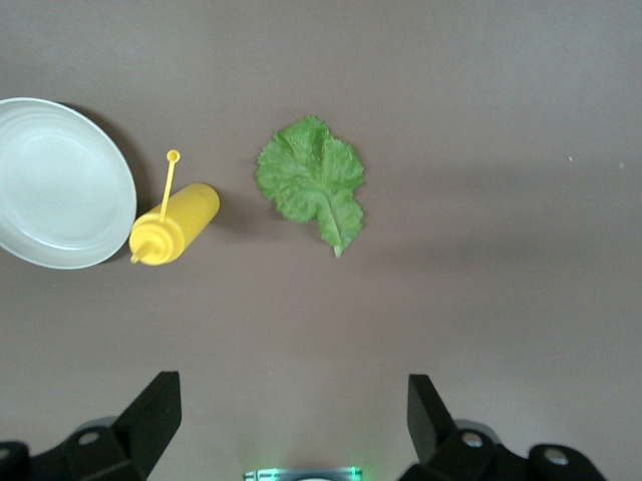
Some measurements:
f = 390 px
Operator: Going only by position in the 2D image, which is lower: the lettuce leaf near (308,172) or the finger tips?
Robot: The finger tips.
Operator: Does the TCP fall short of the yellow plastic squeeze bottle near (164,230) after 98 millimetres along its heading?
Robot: Yes.
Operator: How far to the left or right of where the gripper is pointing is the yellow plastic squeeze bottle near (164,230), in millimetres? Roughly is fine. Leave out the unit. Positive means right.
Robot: -124
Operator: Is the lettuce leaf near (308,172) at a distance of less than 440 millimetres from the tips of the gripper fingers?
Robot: Yes.
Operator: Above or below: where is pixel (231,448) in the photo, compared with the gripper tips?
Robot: Below.
